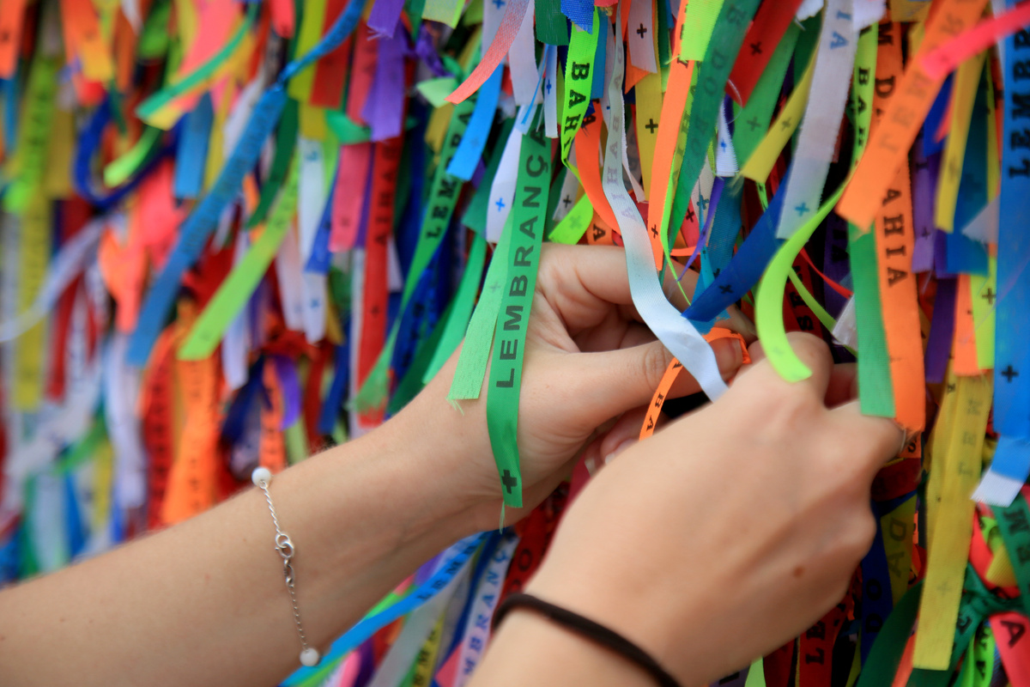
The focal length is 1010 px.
the silver chain bracelet z distance from camera (cm): 29.8
camera-nearest of the point at (104,3) and the blue ribbon at (742,264): blue ribbon at (742,264)
farther object (the purple ribbon at (387,89) | the point at (686,356)): purple ribbon at (387,89)
the green ribbon at (517,313) observed depth (cm): 27.8
the point at (710,474) z-depth (cm): 21.5
range to the point at (837,549) (cm): 21.8
